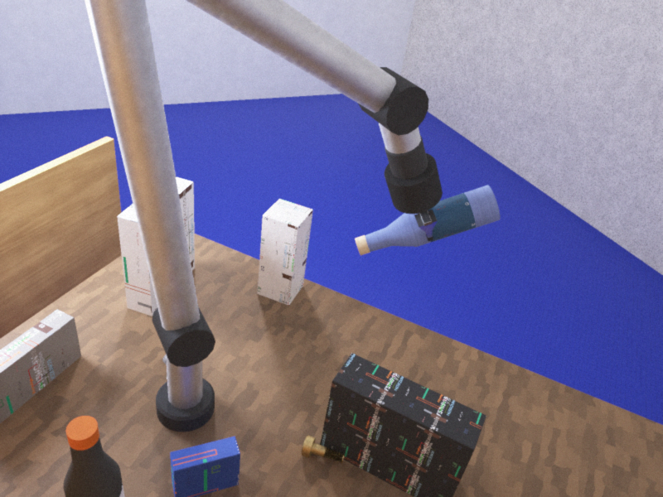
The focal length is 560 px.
**Question:** Calculate the distance from pixel <339, 411> to the box at <283, 251>.
a) 506mm
b) 350mm
**Answer:** b)

**Question:** distance from camera to the bolt at <320, 450>?
a) 399mm
b) 835mm
c) 3645mm
d) 1744mm
**Answer:** b)

**Question:** Work out how far the box at <283, 251> is from the camera's viewpoint.
a) 1048mm
b) 2246mm
**Answer:** a)

**Question:** does the bottle at <448, 224> exceed 1600mm in distance from the camera
a) No
b) Yes
**Answer:** a)

**Question:** Estimate the true distance between the bolt at <320, 450> and the bottle at <448, 224>.
a) 202mm
b) 399mm
**Answer:** b)

**Question:** what is the distance from camera to pixel <224, 387> minus the distance to pixel <339, 411>
a) 132mm
b) 72mm
**Answer:** a)

**Question:** Need depth of pixel <470, 468> from the camera.
a) 112mm
b) 868mm
c) 439mm
d) 222mm
**Answer:** b)

